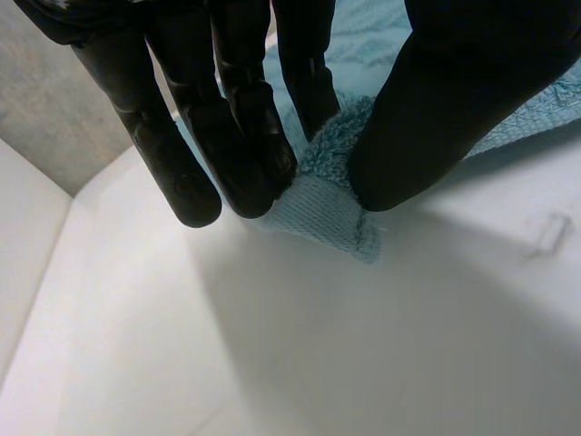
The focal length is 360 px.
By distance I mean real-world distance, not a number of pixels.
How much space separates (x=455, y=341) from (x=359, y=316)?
3.0 cm

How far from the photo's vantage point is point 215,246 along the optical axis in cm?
19.3

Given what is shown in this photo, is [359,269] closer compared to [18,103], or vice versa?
[359,269]

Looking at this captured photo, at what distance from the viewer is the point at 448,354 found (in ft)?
0.291

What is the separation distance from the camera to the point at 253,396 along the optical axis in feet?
0.374

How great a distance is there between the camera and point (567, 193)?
100 mm

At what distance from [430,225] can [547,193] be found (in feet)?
0.111

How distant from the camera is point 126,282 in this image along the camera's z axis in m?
0.229

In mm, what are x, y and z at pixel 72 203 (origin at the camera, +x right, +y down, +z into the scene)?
(-331, -27, 534)

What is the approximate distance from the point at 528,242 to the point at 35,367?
0.903ft

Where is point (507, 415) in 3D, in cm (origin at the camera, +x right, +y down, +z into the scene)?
(4.5, 4.1, 7.4)

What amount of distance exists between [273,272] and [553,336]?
9.7cm

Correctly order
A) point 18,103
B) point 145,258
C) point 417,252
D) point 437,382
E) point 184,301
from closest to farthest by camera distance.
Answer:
point 437,382
point 417,252
point 184,301
point 145,258
point 18,103

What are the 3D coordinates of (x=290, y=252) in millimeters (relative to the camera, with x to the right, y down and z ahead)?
(0, 13, 152)

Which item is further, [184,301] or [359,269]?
[184,301]

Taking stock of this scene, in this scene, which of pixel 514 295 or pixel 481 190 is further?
pixel 481 190

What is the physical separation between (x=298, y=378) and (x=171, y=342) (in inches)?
2.98

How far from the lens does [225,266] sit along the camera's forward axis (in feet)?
0.571

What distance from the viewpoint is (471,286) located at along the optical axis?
0.320 ft

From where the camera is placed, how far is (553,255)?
9.1cm

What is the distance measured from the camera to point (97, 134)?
550mm

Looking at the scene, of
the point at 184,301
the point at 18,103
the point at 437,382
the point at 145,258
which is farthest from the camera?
the point at 18,103

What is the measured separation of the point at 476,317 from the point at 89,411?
0.548 feet
